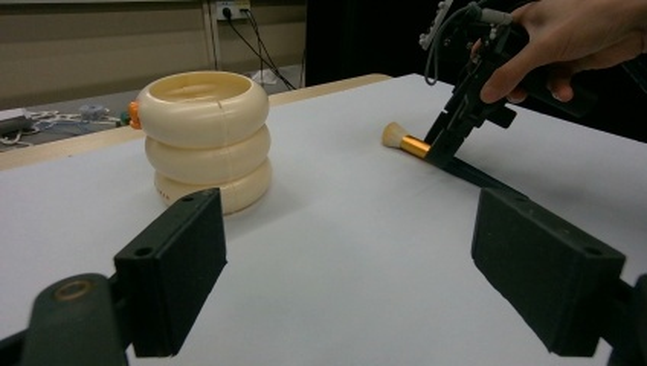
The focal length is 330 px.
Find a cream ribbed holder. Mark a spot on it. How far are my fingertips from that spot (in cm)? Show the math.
Where the fingertips would meet: at (353, 201), depth ≈ 11.2 cm
Cream ribbed holder: at (200, 110), depth ≈ 22.5 cm
Ahead = object depth − fingertip depth = 22.5 − 11.2 = 11.3 cm
Right of the fingertips ≈ -9.3 cm
Down from the fingertips ≈ -5.5 cm
Distance = √(ahead² + right² + down²) = √(11.3² + (-9.3)² + (-5.5)²) = 15.6 cm
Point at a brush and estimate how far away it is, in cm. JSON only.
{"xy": [395, 138], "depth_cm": 38.7}
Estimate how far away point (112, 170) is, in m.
0.34
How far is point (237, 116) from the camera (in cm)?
23.8
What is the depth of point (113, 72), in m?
1.25
